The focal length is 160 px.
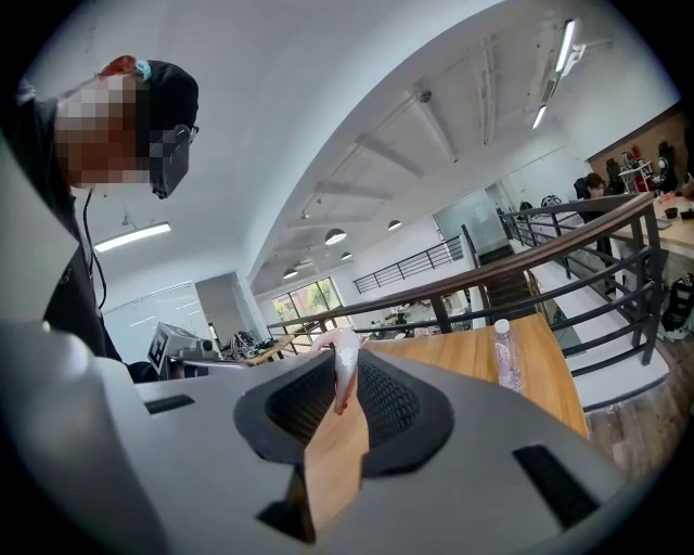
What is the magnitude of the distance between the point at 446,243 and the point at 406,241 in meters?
1.400

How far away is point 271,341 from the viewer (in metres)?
2.011

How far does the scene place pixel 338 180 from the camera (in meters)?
3.325

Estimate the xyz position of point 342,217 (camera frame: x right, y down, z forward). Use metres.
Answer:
(-0.253, -1.803, 4.934)

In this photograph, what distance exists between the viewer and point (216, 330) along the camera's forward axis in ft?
12.902

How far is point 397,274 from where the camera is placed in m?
6.026

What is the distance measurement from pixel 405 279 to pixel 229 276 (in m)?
5.289

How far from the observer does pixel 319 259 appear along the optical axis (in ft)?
19.704

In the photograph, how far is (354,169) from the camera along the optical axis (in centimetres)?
319.0

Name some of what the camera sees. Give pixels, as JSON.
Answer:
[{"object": "shrimp", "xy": [345, 379]}]

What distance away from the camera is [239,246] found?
271.2cm

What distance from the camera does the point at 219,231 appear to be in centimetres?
251.6

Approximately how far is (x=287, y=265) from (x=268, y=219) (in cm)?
402.9

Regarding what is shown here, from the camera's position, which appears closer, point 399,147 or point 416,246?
point 399,147

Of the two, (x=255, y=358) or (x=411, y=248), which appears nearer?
(x=255, y=358)

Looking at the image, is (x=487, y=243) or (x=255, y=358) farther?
(x=487, y=243)

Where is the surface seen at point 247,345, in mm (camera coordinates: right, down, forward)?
(-1275, 873, 1759)

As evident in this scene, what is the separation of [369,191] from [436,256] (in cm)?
299.8
